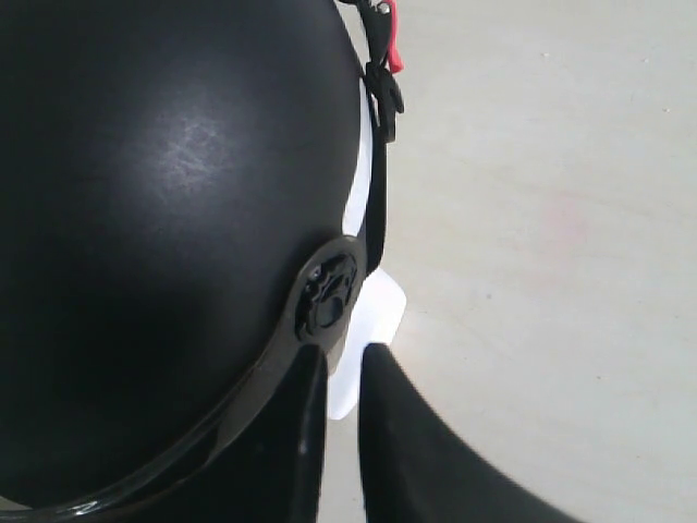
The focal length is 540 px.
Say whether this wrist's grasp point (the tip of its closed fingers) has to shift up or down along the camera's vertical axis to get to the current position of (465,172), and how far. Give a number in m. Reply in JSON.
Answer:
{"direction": "up", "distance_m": 0.095}

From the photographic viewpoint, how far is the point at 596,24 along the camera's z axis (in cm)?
56.1

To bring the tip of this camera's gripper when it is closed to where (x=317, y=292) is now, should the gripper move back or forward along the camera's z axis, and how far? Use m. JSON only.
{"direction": "forward", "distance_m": 0.050}

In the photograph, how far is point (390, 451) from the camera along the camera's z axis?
78mm

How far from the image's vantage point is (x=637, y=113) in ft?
1.66

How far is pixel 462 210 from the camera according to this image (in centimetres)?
50.9

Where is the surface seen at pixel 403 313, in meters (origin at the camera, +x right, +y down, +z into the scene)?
(0.050, 0.068, 0.478)

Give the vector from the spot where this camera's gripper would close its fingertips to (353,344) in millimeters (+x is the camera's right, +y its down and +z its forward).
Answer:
(6, 53, 302)

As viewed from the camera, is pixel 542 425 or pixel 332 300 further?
pixel 542 425

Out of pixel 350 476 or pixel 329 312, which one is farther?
pixel 350 476

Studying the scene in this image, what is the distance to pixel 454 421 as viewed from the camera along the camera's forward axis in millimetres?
433

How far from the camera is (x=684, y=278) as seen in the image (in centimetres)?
43.5

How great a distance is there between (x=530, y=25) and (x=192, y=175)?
54.6cm

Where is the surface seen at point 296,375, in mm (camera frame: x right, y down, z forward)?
(-9, 26, 100)

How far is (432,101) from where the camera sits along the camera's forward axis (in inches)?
22.49

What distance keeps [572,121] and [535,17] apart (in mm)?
141

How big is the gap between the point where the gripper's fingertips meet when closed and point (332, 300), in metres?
0.06

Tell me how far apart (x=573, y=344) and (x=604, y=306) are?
0.136 ft

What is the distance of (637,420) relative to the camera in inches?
15.84

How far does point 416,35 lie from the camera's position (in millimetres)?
616

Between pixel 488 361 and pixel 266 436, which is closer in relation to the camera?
pixel 266 436

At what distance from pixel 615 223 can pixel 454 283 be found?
146mm

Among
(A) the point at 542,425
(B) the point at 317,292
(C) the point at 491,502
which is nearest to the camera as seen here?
(C) the point at 491,502

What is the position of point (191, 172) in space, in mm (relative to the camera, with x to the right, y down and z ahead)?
(-39, -16, 136)

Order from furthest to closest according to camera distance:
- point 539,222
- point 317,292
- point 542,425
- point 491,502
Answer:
point 539,222 → point 542,425 → point 317,292 → point 491,502

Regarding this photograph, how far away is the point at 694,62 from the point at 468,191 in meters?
0.24
